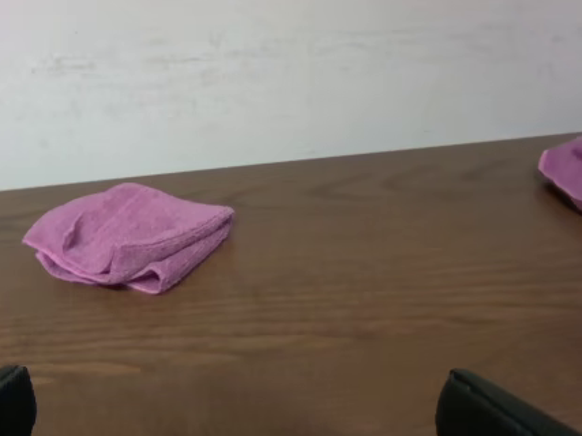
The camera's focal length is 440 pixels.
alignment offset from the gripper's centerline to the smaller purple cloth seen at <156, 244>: Left: 7cm / down: 11cm.
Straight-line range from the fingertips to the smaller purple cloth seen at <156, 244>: 31cm.
